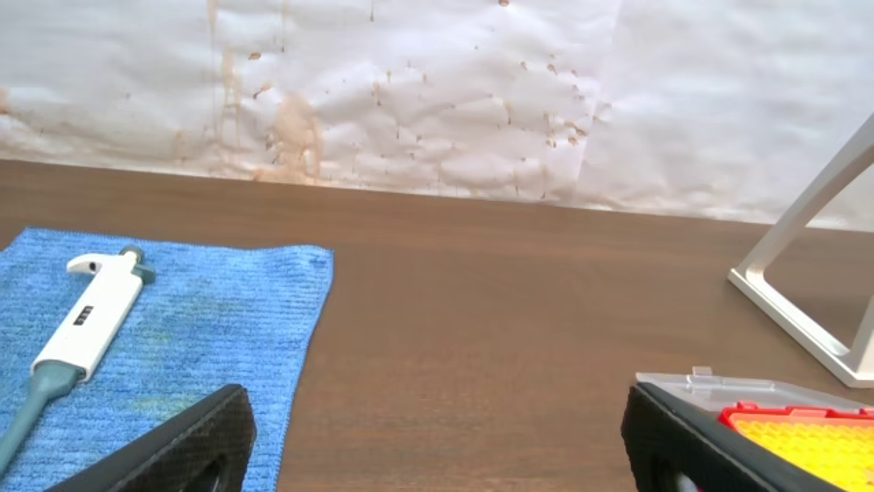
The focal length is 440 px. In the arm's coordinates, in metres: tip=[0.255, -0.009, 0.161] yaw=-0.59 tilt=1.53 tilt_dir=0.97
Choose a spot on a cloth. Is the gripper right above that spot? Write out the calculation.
Cloth: at (234, 328)
Where the gripper would land: below the picture
Offset right in the picture ≈ -0.146 m
Offset up in the picture ≈ 0.198 m
Picture right, in the arm's axes = (cos(yaw), sin(yaw)) = (cos(-0.59), sin(-0.59)) = (0.831, -0.556)
Picture up, in the arm's axes = (-sin(yaw), cos(yaw)) = (0.556, 0.831)
Move = offset right × picture right + offset up × picture up = -0.146 × (0.831, -0.556) + 0.198 × (0.556, 0.831) = (-0.011, 0.246) m
New position = tip + move = (0.255, -0.009) + (-0.011, 0.246) = (0.244, 0.237) m
Distance to move = √((-0.011)² + 0.246²) = 0.246 m
Lined up (within 0.02 m)? 0.246 ≥ 0.02, so no
